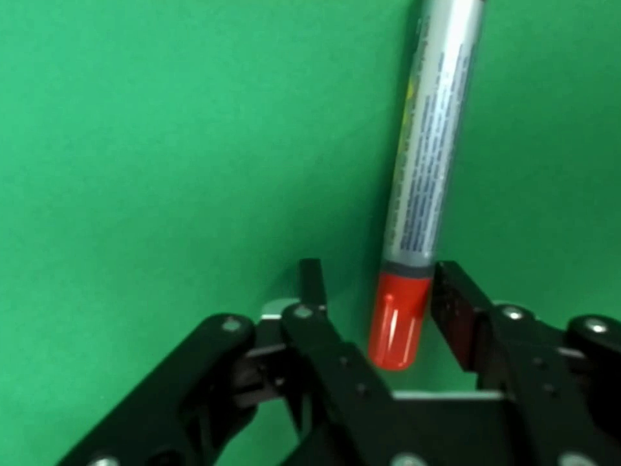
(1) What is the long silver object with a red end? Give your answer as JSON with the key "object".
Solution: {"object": "marker"}
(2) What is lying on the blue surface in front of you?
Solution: The surface is green, not blue, and a marker is lying on it.
(3) how far behind the pen at (x=429, y=156), depth-wise, is point (x=113, y=371)? (Unit: centimeters)
Solution: About 2.8 cm.
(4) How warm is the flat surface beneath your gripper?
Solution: I can't tell the surface's temperature from a photo.
